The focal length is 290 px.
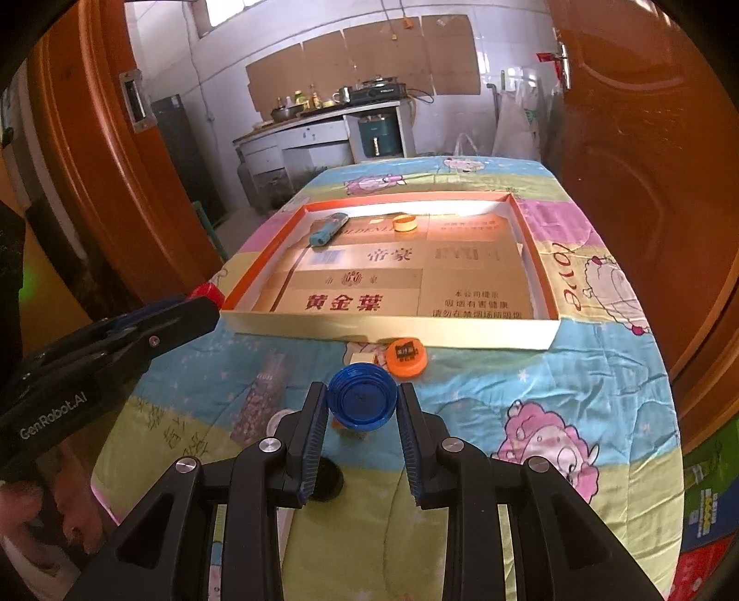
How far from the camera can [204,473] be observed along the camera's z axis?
0.218 feet

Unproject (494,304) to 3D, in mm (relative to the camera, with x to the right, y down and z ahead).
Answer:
(113, -11, 231)

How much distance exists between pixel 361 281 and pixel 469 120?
1979mm

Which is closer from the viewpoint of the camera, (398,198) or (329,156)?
(398,198)

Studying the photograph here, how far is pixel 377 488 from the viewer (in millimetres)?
151

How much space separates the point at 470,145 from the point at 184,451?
4.715ft

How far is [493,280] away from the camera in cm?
24.7

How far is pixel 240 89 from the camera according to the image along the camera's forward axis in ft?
5.643

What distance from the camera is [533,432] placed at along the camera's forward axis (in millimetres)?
150

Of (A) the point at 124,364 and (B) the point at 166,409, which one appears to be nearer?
(A) the point at 124,364

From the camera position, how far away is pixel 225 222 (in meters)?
2.508

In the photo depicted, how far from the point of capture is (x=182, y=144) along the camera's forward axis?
187.4 cm

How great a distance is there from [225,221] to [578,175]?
2831 mm

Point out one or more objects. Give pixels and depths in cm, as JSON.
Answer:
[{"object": "tray", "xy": [393, 332], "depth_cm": 21.7}, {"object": "yellow cap", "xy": [405, 223], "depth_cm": 33.2}, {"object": "orange cap", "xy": [407, 354], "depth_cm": 20.4}, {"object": "blue bottle cap", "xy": [363, 403], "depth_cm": 11.9}, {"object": "dark cap", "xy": [329, 481], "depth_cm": 15.1}, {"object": "blue lighter", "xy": [326, 229], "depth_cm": 36.0}]

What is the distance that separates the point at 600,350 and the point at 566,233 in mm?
187

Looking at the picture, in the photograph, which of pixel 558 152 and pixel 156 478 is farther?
pixel 558 152

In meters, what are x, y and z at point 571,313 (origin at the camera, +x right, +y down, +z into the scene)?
(0.184, -0.003, 0.206)

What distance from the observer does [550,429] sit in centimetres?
14.8
